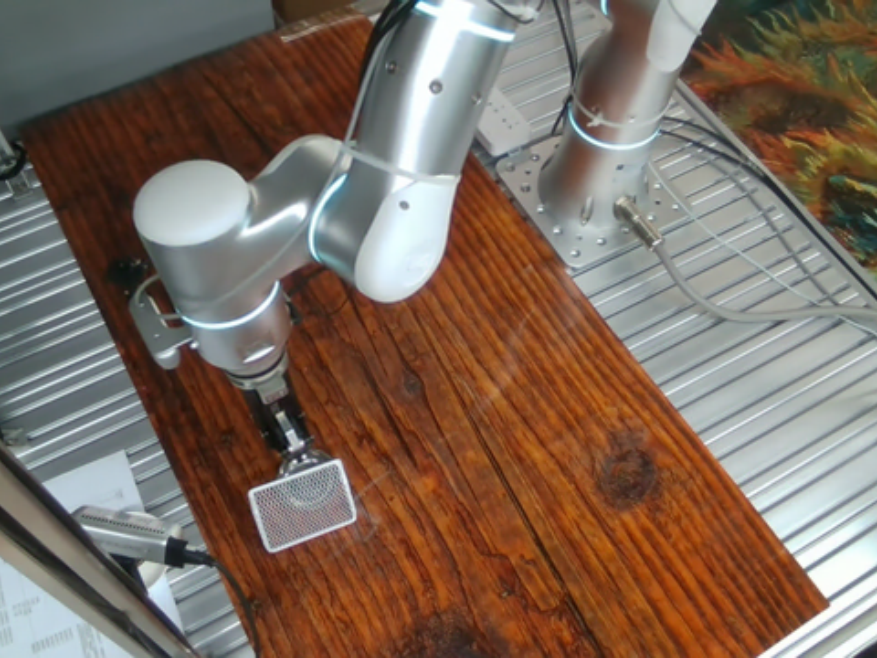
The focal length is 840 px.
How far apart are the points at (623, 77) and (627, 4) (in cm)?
10.1
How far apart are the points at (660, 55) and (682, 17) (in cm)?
6.0
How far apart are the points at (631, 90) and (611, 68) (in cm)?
3.7
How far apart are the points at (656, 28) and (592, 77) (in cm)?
12.9
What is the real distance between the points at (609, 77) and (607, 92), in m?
0.021
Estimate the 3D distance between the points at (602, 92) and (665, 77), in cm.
7.7
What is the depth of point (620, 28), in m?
0.967
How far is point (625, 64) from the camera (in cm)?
99.8
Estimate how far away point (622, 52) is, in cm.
98.9
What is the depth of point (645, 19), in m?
0.926
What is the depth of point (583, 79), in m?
1.066
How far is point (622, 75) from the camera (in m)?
1.012
